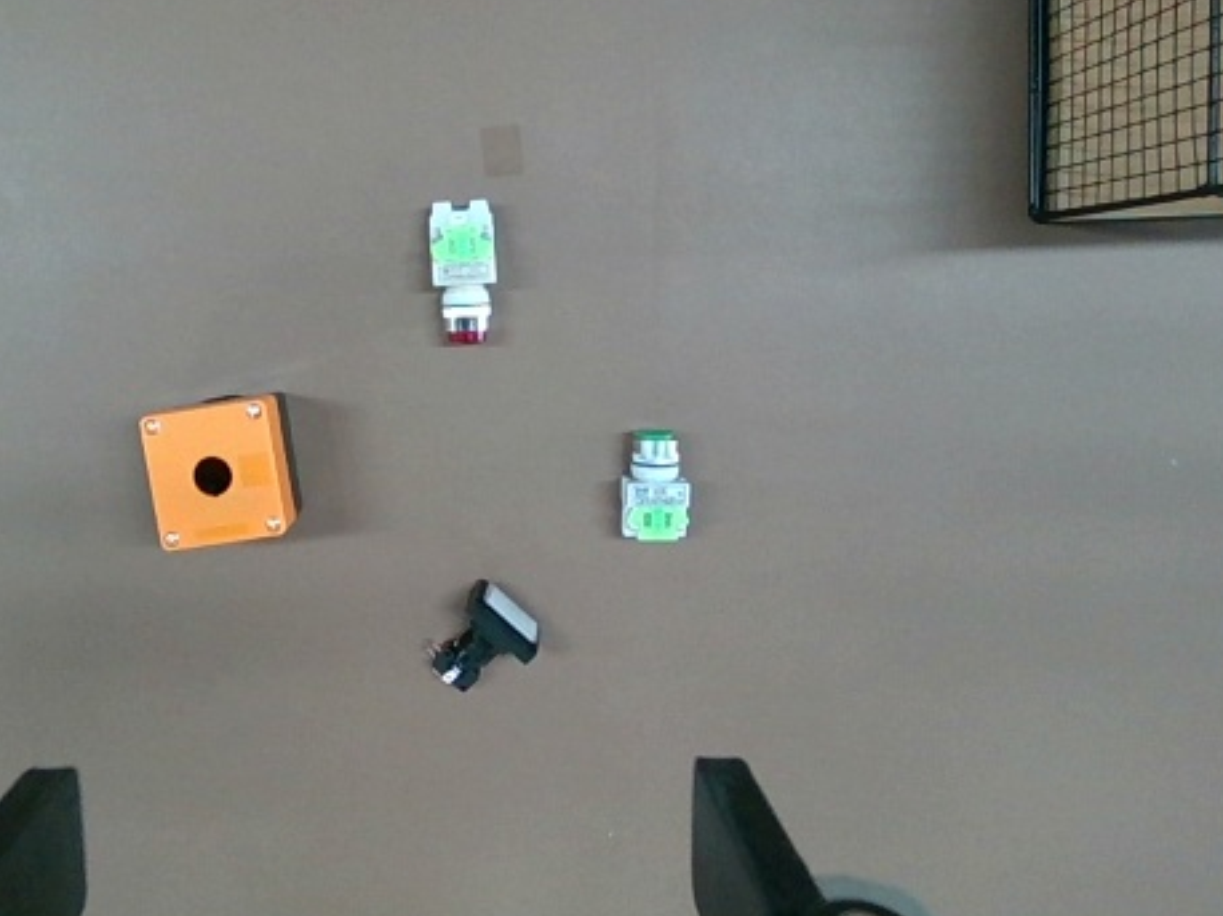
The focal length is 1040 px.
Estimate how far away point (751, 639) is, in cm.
64.7
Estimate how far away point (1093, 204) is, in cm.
59.8
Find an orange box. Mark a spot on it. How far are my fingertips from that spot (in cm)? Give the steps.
Where the fingertips would meet: at (394, 787), depth ≈ 16.4 cm
Orange box: at (222, 476), depth ≈ 58.5 cm
Forward = object depth − fingertip depth = 58.5 − 16.4 = 42.1 cm
Right of the fingertips ≈ -12.3 cm
Down from the fingertips ≈ -1.7 cm
Straight-line distance = √(forward² + right² + down²) = √(42.1² + (-12.3)² + (-1.7)²) = 43.9 cm
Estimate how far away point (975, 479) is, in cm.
63.6
